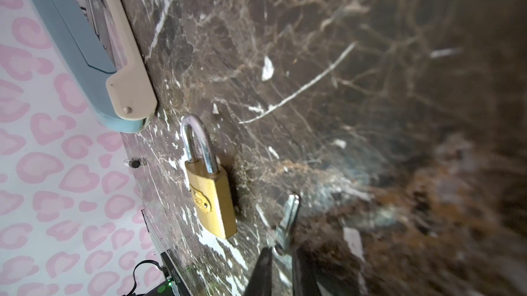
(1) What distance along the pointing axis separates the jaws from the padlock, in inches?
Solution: 1.3 inches
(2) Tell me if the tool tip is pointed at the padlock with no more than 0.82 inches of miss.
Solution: no
